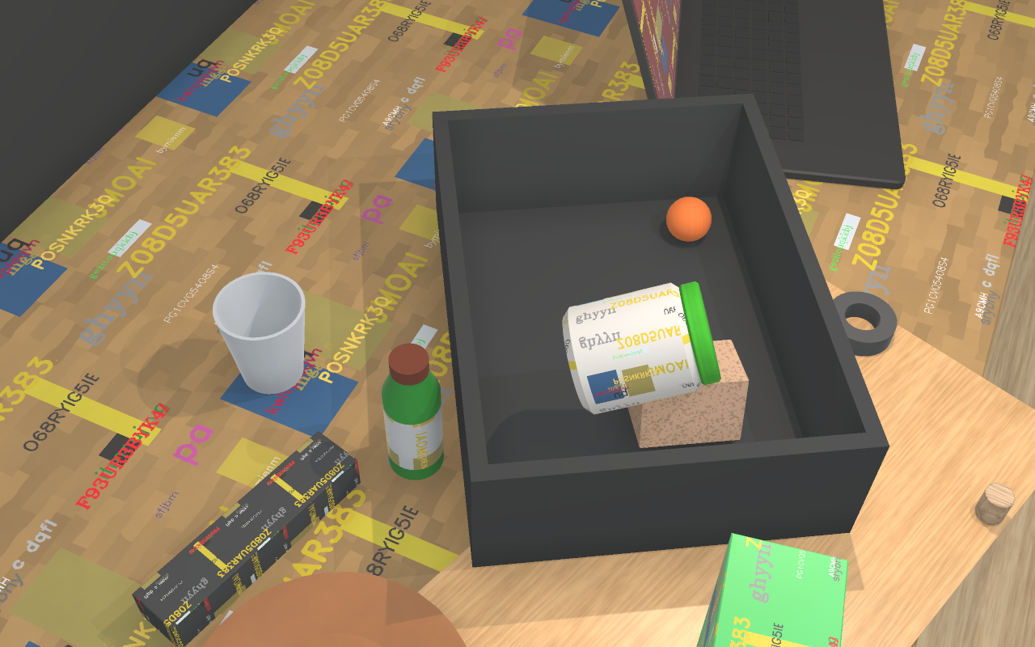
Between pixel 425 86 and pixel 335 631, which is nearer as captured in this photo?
pixel 335 631

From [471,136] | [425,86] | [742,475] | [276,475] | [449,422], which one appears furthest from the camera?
[425,86]

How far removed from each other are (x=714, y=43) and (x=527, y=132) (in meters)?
0.35

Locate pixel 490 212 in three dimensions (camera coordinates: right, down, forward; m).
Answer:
(-0.027, -0.109, 1.152)

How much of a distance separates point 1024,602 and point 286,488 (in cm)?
116.6

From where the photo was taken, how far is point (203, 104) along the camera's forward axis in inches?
49.53

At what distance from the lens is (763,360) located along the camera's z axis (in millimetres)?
1037

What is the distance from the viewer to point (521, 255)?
111.4cm

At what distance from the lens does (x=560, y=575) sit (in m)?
0.90

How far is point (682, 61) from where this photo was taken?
1.30m

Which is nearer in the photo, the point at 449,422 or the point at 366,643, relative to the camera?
the point at 366,643

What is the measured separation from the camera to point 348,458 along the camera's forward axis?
0.93 metres

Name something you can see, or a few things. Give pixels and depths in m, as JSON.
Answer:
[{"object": "jar", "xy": [640, 347], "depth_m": 0.852}, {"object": "laptop", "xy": [790, 74], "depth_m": 1.292}]

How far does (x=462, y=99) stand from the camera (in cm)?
127.3

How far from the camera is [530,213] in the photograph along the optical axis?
1.15m

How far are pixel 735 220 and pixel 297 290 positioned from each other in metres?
0.43

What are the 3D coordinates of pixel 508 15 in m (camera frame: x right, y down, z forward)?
(-0.011, -0.361, 1.375)

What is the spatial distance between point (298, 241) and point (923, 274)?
1.962 ft
